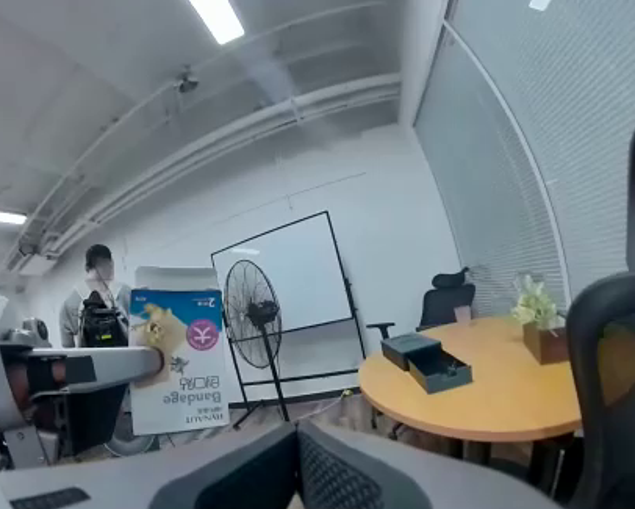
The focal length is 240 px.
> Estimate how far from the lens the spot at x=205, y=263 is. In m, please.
2.459 m
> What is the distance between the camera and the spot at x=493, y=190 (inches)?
49.8 in
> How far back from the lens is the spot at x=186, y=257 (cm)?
251.6 cm
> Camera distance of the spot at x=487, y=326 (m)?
0.936 m
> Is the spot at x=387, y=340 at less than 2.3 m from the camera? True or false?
true
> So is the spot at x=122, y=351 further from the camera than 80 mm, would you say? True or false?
true
